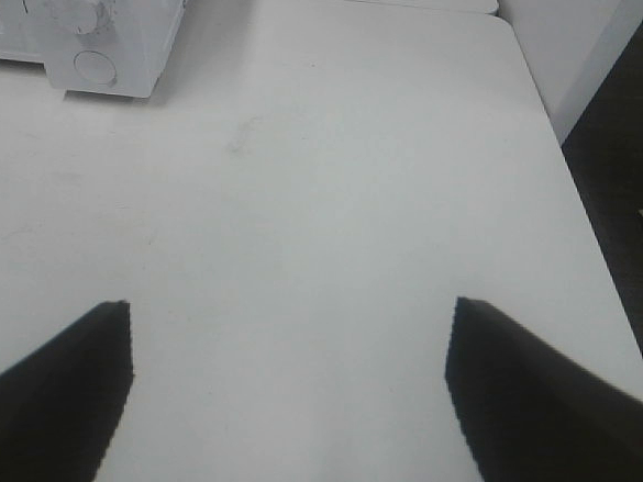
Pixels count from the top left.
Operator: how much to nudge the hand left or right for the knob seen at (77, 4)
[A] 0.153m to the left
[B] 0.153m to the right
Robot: [A]
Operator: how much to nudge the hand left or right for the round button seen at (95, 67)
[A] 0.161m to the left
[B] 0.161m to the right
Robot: [A]
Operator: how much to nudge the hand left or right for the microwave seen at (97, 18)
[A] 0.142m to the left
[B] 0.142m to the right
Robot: [A]
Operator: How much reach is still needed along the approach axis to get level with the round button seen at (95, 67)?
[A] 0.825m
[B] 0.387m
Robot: [B]
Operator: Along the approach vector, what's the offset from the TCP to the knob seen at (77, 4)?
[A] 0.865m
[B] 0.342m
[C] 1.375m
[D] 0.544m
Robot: [B]
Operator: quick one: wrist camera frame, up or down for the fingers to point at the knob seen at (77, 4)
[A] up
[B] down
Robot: [A]
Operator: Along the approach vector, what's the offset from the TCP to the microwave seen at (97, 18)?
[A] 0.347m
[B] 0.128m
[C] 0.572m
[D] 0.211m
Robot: [A]
